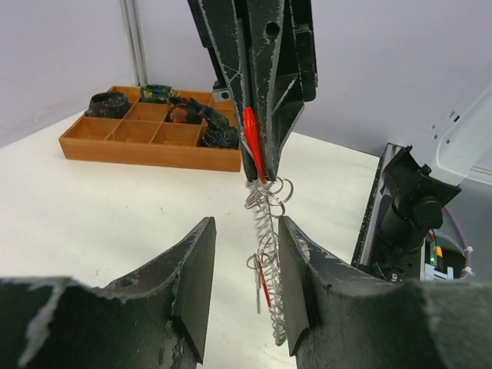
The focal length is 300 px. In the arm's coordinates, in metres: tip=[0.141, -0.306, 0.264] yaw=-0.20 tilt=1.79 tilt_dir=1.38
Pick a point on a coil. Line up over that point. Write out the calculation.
Coil: at (264, 199)
Going straight down, the gripper lands: below the picture
Offset right in the picture ≈ 0.011 m
Offset up in the picture ≈ 0.032 m
Picture right, in the arm's axes = (cos(yaw), sin(yaw)) = (cos(-0.20), sin(-0.20)) = (0.980, -0.199)
Picture up, in the arm's axes = (-sin(yaw), cos(yaw)) = (0.199, 0.980)
Move = offset right × picture right + offset up × picture up = 0.011 × (0.980, -0.199) + 0.032 × (0.199, 0.980) = (0.017, 0.029) m
Target = tip + move = (0.141, -0.306) + (0.017, 0.029) = (0.158, -0.277) m
Length of the move = √(0.017² + 0.029²) = 0.034 m
Lined up to begin with (within 0.02 m)? 0.034 ≥ 0.02, so no
